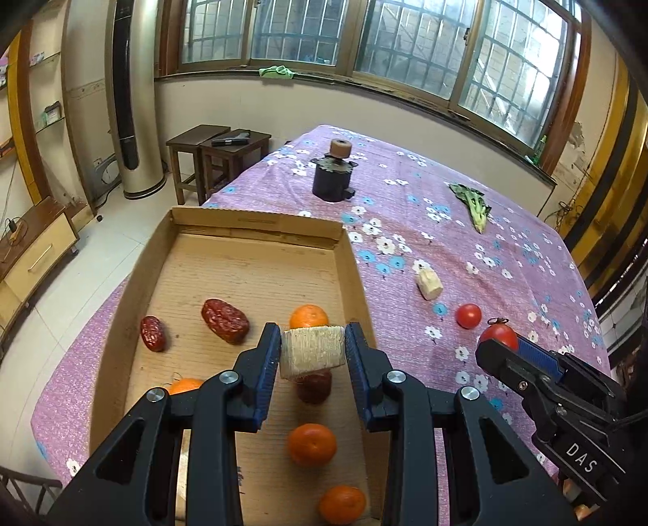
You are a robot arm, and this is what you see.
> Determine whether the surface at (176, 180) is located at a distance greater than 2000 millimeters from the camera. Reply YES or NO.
NO
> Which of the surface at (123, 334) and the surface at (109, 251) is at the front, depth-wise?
The surface at (123, 334)
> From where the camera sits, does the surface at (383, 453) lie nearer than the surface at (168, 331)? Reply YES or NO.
YES
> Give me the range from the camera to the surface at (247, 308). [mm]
223 millimeters
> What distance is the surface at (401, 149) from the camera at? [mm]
628 millimeters
